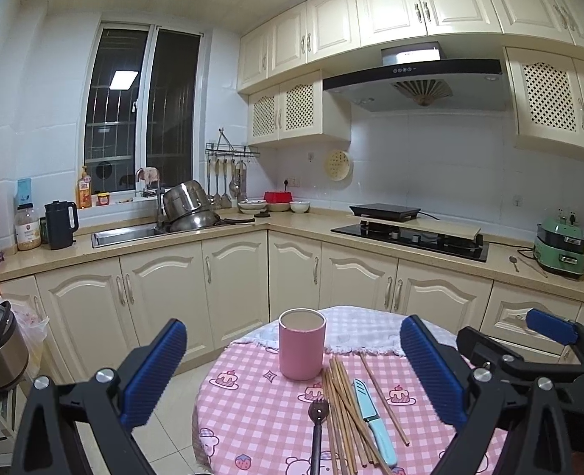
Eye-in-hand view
- Pick the nearer of the surface at column 141, row 352 and the surface at column 115, row 126.
- The surface at column 141, row 352, by the look of it.
- Which would the camera see as farther away: the surface at column 456, row 61 or the surface at column 415, row 133?
- It's the surface at column 415, row 133.
- Quick one: depth of the surface at column 410, row 413, in m?
- Estimated at 0.31 m.
- How far does the camera sit from the surface at column 253, row 159, in m?
- 2.06 m from the camera.
